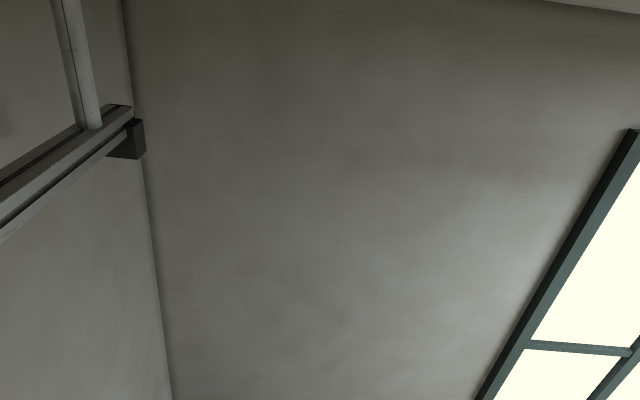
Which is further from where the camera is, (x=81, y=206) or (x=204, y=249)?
(x=204, y=249)

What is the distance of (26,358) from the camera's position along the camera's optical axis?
83.5 centimetres

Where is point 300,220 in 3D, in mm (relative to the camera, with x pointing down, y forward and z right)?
(80, 1468, -76)

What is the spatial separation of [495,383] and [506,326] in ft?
1.21

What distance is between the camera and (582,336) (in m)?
1.80

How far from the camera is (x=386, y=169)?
4.449 ft

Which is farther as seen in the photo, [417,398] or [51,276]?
[417,398]

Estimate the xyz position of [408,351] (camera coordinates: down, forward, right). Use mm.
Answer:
(752, 1873, 439)

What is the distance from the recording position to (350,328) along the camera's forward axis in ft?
5.86

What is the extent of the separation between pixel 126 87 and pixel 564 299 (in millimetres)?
1925

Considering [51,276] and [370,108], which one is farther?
[370,108]

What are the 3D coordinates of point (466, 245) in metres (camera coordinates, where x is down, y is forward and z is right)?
(0.185, 1.534, 0.595)

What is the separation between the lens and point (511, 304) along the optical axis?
170.8 centimetres

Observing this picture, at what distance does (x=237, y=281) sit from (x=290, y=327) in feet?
1.19

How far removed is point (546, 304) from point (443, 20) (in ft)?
4.19

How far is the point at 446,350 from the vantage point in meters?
1.87

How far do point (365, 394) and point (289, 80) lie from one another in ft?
5.61

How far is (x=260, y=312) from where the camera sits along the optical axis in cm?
172.7

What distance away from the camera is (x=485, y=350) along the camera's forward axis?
6.141ft

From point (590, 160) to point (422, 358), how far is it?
1.18 meters

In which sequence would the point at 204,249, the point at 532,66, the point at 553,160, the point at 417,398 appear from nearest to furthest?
the point at 532,66, the point at 553,160, the point at 204,249, the point at 417,398

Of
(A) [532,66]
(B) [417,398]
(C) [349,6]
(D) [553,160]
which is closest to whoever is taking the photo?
(C) [349,6]

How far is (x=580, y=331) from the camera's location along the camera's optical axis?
1.78 metres
